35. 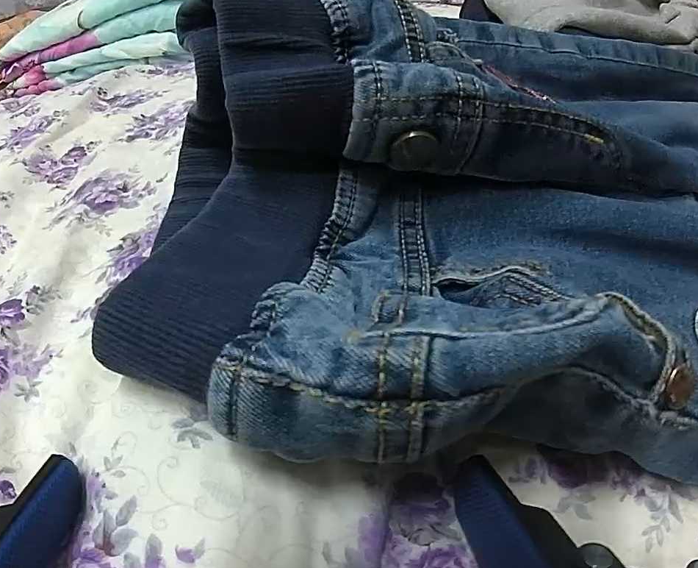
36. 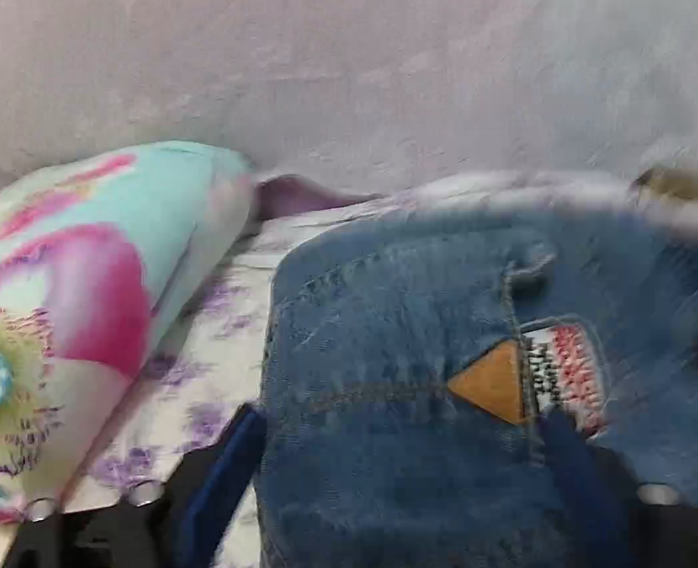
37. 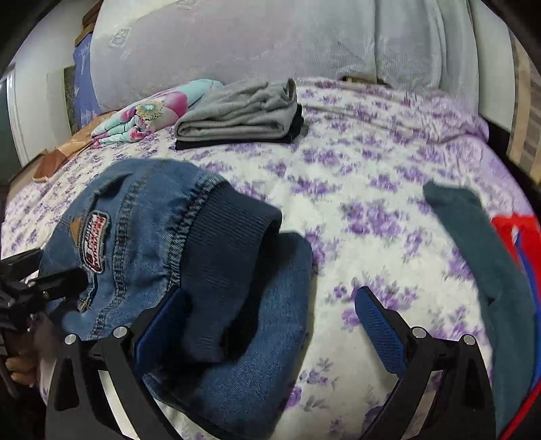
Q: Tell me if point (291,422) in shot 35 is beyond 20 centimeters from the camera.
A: no
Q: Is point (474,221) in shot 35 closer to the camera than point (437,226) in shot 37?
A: yes
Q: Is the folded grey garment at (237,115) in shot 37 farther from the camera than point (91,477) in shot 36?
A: yes
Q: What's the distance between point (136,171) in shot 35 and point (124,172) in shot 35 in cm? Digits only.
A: 0.8
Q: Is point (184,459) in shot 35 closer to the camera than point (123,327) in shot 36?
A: yes
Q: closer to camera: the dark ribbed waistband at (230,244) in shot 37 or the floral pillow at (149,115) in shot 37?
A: dark ribbed waistband
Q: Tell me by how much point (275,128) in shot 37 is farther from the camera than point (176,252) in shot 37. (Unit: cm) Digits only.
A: 24.7
